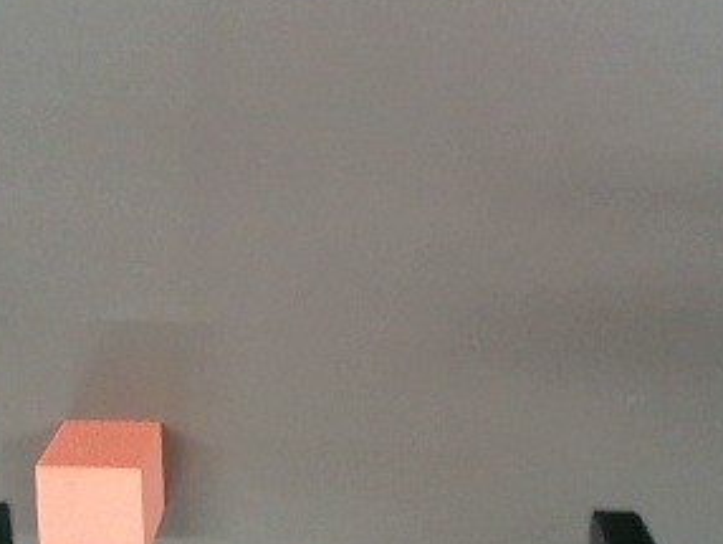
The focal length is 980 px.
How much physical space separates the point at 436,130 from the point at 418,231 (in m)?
0.061

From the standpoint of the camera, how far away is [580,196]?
57.5 cm

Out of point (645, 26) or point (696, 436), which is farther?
point (696, 436)

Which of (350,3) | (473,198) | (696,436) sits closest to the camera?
(350,3)

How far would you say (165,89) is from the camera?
552mm

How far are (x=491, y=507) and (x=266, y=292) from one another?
0.202 metres

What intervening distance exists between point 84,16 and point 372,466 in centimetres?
32.3

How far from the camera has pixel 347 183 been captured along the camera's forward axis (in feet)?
1.874

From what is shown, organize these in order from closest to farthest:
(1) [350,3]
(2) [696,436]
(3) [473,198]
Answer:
1. (1) [350,3]
2. (3) [473,198]
3. (2) [696,436]

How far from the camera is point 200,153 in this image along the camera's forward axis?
0.565 metres

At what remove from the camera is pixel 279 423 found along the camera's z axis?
0.620 meters

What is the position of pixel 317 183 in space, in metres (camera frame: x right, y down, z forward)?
(-0.026, -0.053, 0.571)

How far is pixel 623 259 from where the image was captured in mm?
588

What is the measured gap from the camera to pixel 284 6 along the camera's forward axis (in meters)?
0.538

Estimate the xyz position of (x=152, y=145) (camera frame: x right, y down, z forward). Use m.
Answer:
(-0.120, -0.074, 0.563)

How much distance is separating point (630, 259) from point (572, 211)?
4.8 centimetres

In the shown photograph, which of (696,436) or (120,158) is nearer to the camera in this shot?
(120,158)

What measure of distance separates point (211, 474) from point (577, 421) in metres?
0.232

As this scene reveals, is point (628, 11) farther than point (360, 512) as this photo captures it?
No

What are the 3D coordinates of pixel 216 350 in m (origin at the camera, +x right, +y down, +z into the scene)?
(-0.088, 0.046, 0.604)

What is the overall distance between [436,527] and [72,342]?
25.7cm

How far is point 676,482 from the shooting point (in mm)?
636

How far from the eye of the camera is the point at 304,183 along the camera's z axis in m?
0.571
